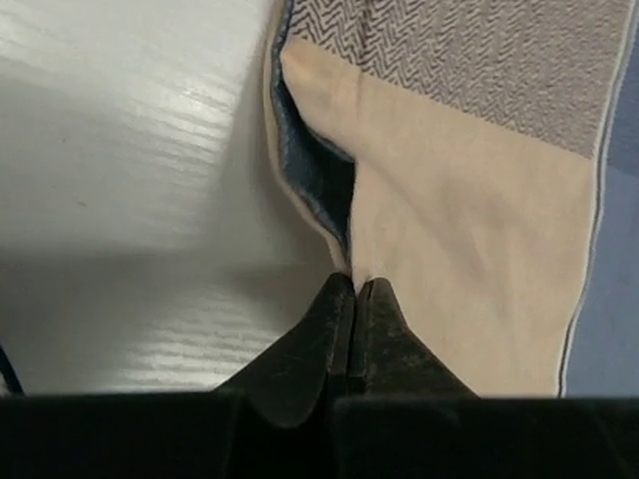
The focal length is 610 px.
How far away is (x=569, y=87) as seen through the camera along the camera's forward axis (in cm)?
22.1

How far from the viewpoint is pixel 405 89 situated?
0.603 feet

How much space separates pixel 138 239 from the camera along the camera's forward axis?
152 millimetres

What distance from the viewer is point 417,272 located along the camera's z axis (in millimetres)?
192

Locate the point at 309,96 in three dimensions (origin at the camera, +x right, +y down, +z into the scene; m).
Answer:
(-0.002, -0.039, 0.164)

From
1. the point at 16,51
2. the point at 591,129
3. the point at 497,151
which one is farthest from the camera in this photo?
the point at 591,129

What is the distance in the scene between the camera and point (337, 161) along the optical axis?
0.569 ft

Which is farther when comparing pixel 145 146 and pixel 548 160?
pixel 548 160

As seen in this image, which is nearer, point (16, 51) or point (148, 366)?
point (16, 51)

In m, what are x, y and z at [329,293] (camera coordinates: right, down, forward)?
(0.002, 0.011, 0.129)

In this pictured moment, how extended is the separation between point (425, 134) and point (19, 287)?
11.8 centimetres

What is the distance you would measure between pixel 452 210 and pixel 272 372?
12.3 centimetres

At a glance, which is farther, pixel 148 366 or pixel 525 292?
pixel 525 292

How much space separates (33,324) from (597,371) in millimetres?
227

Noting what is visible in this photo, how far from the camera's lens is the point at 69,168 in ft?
0.468

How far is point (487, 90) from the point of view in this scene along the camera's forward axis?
203mm

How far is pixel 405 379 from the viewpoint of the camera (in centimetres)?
8.4

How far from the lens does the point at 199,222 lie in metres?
0.158

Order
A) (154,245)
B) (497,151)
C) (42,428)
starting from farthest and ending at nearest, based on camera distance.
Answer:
(497,151)
(154,245)
(42,428)

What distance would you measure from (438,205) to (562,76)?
77 mm

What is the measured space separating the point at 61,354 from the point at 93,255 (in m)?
0.024

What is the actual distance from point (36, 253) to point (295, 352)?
0.247 feet

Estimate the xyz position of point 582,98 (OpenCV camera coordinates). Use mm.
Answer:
(102, -55, 225)
